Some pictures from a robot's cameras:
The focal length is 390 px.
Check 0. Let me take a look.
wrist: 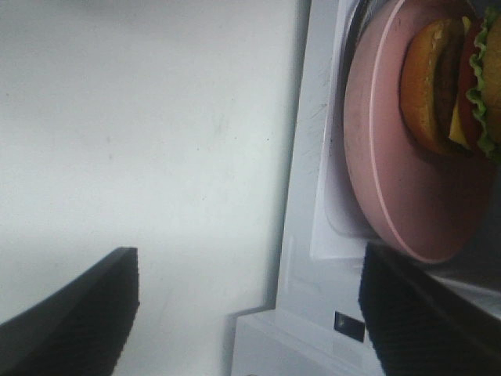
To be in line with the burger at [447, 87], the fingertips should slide 14.2 cm to the right.
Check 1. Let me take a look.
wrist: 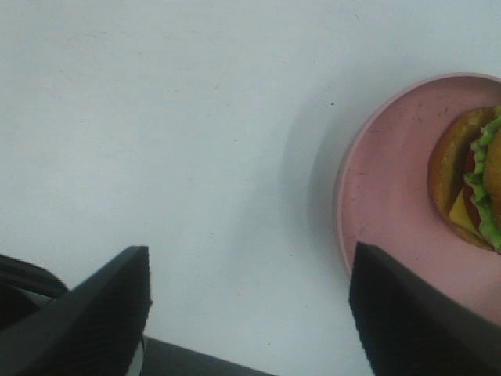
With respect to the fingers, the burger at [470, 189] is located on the right.
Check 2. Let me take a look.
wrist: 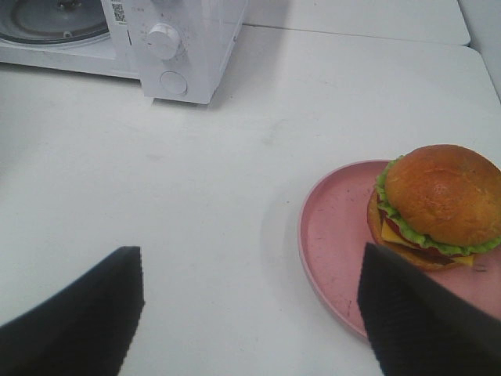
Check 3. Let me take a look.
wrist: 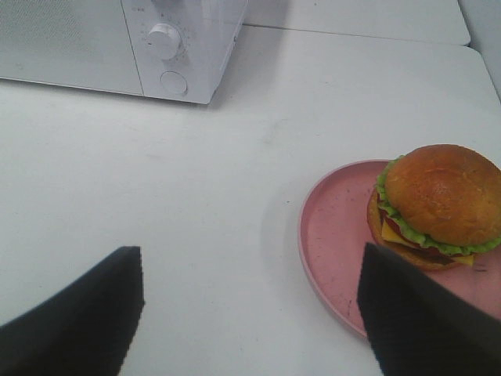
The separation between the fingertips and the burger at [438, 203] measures 25.9 cm.
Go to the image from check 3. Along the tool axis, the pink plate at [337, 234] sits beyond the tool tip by 25.7 cm.
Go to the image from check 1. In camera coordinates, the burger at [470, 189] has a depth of 26.1 cm.
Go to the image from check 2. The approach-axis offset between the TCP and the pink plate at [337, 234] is 25.7 cm.
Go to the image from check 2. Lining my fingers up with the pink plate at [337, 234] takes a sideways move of 9.7 cm to the right.
